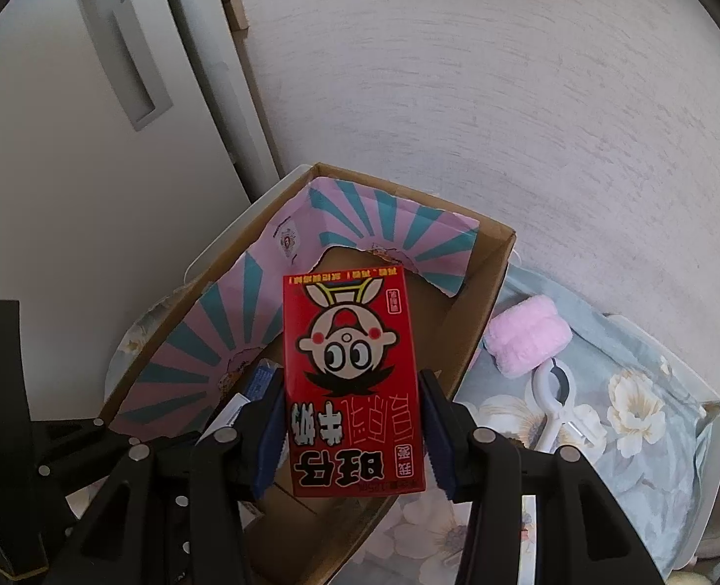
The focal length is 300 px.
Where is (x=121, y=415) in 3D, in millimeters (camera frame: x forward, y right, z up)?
(145, -162, -83)

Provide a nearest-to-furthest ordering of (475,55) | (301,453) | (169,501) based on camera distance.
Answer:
(169,501) → (301,453) → (475,55)

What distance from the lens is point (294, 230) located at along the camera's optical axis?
0.774ft

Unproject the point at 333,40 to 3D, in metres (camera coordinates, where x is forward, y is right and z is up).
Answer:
(0.181, -0.020, 0.203)

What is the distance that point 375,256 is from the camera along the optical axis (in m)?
0.287

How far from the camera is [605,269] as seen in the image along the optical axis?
193mm

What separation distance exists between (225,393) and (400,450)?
0.195 metres

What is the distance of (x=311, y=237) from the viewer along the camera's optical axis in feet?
0.854

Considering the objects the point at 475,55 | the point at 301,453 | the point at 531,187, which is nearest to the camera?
the point at 301,453

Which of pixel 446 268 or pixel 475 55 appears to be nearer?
pixel 475 55

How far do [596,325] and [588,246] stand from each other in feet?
0.291

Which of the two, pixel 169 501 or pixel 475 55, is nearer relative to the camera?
pixel 169 501

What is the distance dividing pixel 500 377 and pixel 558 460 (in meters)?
0.176

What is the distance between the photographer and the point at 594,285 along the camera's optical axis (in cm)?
21.2

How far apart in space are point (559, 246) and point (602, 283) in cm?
5.6

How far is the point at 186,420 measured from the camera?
7.84 inches

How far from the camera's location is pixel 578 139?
0.140 meters

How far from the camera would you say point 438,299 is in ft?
0.865

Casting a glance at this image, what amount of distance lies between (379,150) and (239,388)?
24.5 cm

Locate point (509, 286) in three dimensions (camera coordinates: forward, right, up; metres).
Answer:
(0.262, 0.142, 0.006)

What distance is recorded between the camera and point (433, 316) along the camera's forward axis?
25.7 centimetres

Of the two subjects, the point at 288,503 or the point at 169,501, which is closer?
the point at 169,501

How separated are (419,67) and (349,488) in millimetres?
245
